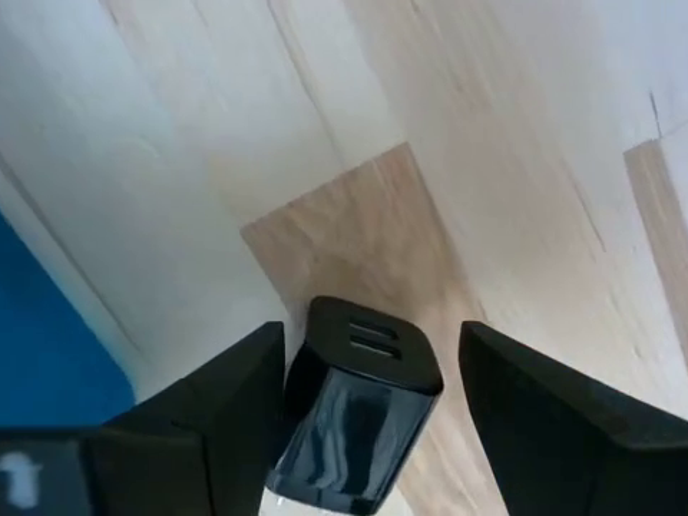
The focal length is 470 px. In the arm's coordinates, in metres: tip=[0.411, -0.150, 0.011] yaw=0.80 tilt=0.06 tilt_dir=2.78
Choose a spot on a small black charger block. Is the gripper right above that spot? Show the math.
Small black charger block: at (364, 380)
Spot straight below the gripper: (378, 343)
Offset right in the picture ≈ -0.004 m
Offset up in the picture ≈ 0.000 m
Picture right, in the arm's axes = (cos(yaw), sin(yaw)) = (cos(0.80), sin(0.80)) = (0.697, 0.717)
Picture up, in the arm's axes = (-sin(yaw), cos(yaw)) = (-0.717, 0.697)
Move = offset right × picture right + offset up × picture up = -0.004 × (0.697, 0.717) + 0.000 × (-0.717, 0.697) = (-0.003, -0.003) m
Target = tip + move = (0.411, -0.150) + (-0.003, -0.003) = (0.408, -0.153) m
Distance to move = √((-0.003)² + (-0.003)²) = 0.004 m
Lined up (within 0.02 m)? 0.004 < 0.02, so yes
